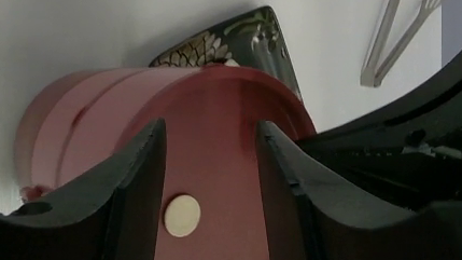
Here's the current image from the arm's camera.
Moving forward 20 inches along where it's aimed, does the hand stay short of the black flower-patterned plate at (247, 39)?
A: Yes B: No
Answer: B
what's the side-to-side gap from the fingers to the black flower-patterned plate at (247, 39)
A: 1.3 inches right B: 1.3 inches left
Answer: A
